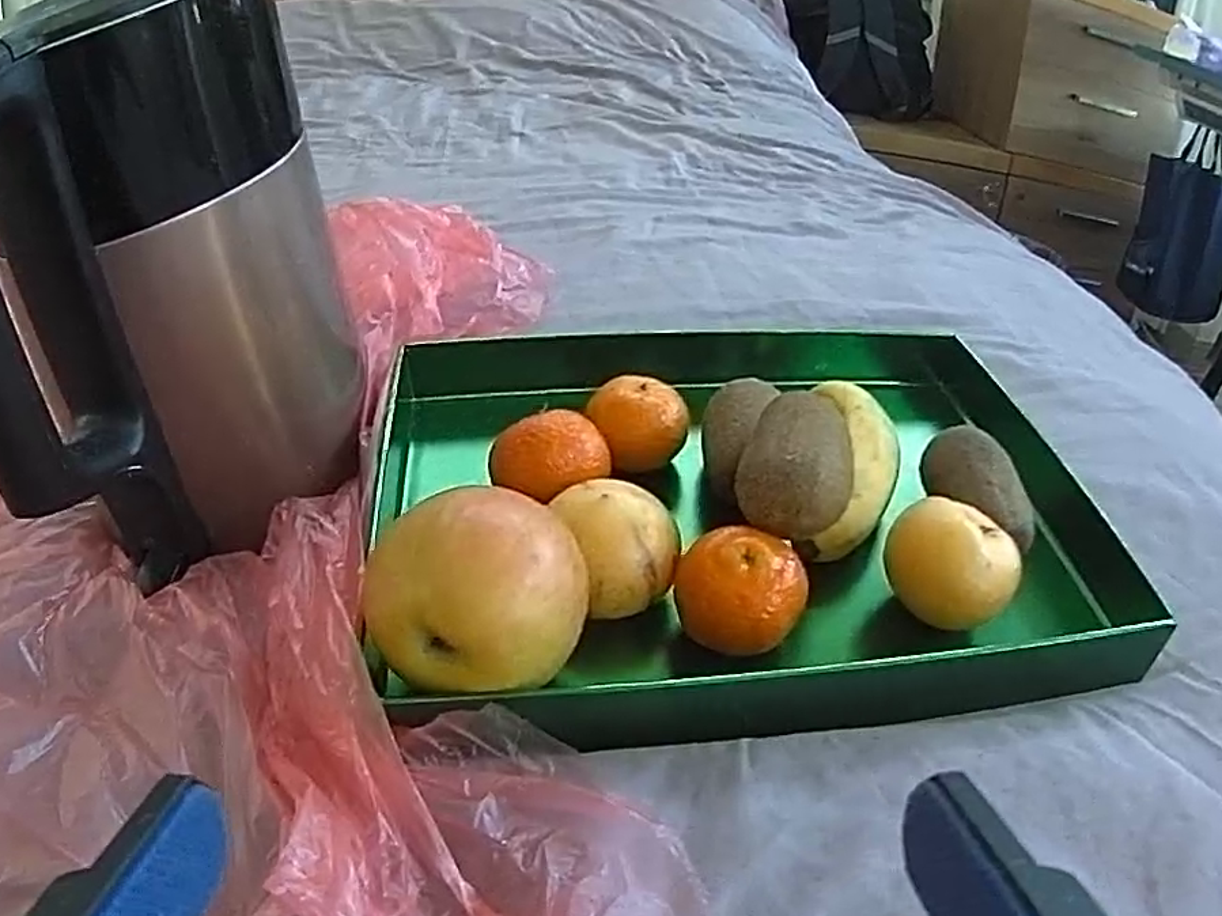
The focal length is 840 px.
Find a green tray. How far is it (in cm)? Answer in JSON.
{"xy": [1066, 655], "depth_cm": 25.6}
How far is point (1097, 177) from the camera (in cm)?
142.9
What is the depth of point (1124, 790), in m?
0.22
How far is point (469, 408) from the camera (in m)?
0.41
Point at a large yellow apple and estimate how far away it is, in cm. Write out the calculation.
Pixel: (475, 610)
Edges: (362, 590), (589, 590)
Size in pixels = 589 − 362 = 227 px
Physical size ≈ 7.0 cm
Depth = focal length × physical size / size in pixels = 840 × 7.0 / 227 = 25.9 cm
